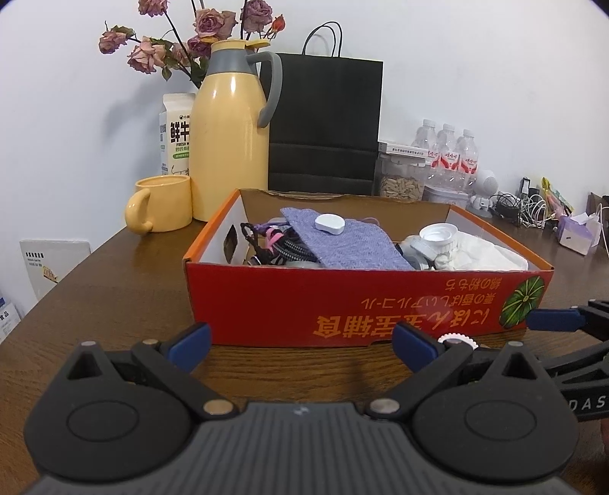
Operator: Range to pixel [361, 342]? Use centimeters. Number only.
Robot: 20.8
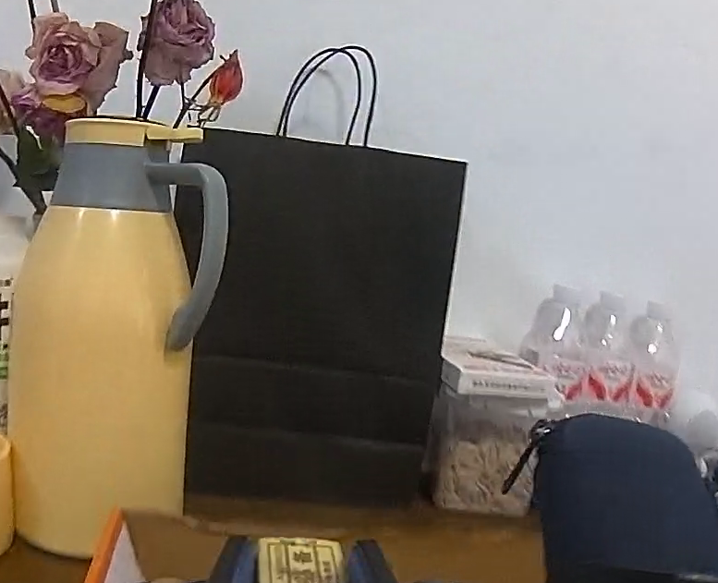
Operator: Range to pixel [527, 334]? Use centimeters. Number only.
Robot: 76.7
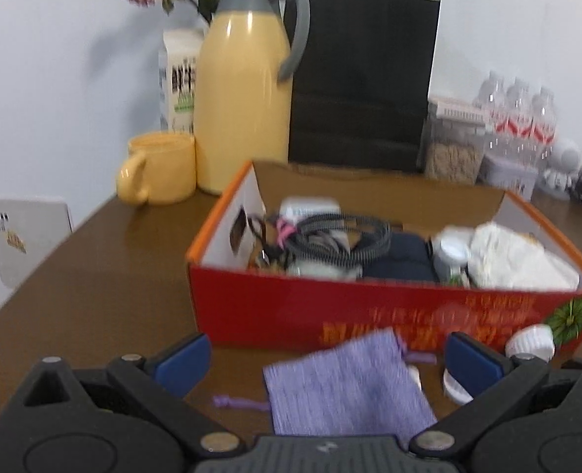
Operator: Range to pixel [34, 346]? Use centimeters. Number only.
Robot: 23.6
